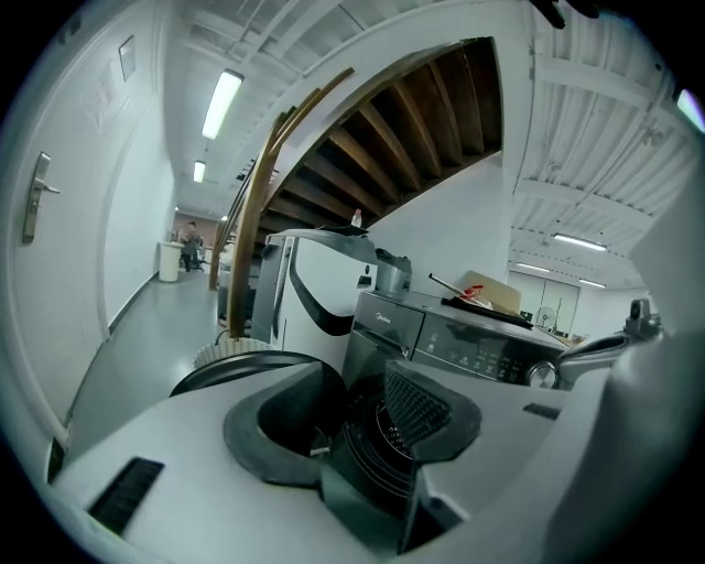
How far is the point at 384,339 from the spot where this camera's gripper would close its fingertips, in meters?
0.328

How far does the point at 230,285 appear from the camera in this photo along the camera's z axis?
4.254 ft

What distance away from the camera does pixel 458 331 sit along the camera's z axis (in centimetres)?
31.1

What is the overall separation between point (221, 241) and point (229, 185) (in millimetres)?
2103

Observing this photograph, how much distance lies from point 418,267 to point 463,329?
5.032ft

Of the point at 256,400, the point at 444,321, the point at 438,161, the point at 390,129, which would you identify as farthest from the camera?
the point at 438,161

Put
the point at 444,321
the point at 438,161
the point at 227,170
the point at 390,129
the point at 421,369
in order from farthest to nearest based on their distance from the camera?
the point at 227,170, the point at 438,161, the point at 390,129, the point at 444,321, the point at 421,369

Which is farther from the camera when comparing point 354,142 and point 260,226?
point 260,226

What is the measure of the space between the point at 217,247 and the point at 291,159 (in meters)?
2.387

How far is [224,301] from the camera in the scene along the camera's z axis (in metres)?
1.466

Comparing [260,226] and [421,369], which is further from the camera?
[260,226]

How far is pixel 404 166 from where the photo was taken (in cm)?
131.6

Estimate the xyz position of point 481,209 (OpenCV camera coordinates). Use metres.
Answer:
(1.315, -0.739, 1.382)

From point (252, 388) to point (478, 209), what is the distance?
204.4 cm

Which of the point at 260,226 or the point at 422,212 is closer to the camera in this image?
the point at 260,226

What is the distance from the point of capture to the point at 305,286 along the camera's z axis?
0.764 m

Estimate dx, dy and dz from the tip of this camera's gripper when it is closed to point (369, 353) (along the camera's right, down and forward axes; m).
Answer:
(0.036, 0.148, 0.334)

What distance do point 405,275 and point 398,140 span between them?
1.187 m

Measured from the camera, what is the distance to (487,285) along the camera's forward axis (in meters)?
1.340

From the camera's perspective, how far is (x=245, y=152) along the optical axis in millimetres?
2053

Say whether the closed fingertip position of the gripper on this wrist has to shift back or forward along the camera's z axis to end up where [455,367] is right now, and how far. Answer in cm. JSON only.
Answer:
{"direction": "forward", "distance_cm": 19.0}

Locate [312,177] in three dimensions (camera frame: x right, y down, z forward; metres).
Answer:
(-0.357, -0.897, 1.279)

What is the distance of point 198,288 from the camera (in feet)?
7.855

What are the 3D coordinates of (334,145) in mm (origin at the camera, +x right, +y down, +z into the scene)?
(-140, -983, 1003)

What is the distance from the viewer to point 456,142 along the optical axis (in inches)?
43.47

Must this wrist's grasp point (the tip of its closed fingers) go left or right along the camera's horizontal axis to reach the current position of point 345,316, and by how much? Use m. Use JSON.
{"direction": "left", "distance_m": 0.050}

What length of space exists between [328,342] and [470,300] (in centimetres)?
92.4
